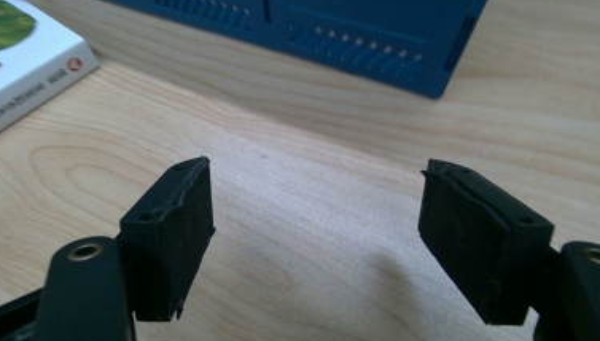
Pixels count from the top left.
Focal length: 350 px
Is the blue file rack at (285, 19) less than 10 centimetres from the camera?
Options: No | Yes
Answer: No
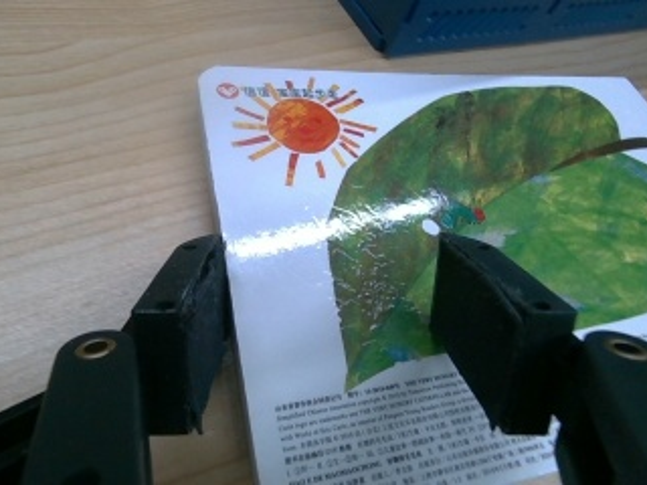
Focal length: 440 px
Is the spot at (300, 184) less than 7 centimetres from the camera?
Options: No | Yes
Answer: No
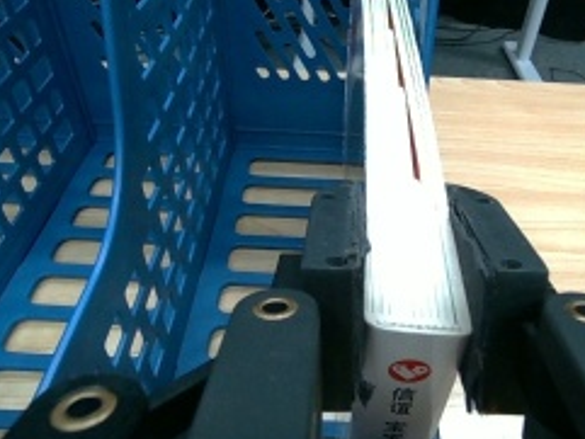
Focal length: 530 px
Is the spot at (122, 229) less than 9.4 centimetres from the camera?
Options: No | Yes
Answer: No
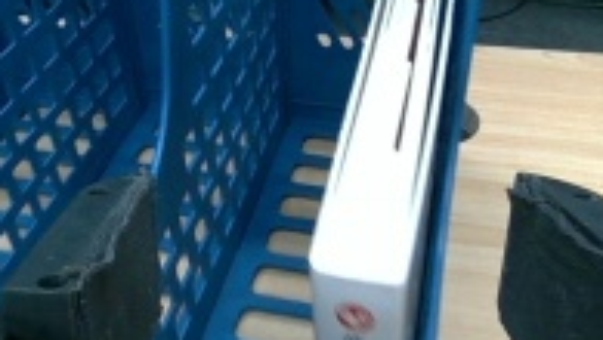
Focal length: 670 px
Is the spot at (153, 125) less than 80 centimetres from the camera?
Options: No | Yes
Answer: Yes
